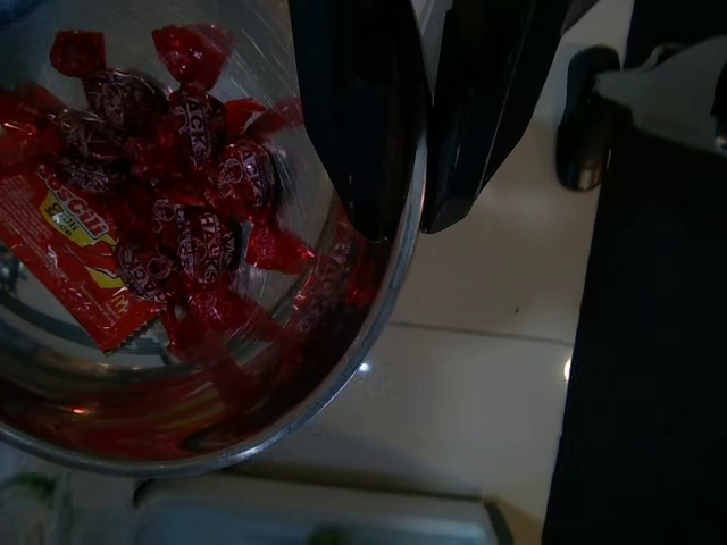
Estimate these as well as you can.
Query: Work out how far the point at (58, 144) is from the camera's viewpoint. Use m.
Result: 0.149 metres
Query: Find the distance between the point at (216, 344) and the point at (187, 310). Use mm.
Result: 15 millimetres
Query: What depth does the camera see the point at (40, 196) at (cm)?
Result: 15.0 centimetres
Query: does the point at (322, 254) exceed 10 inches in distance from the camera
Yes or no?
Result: no
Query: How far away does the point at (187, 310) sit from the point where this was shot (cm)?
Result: 15.1 centimetres
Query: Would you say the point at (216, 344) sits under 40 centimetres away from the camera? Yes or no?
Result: yes
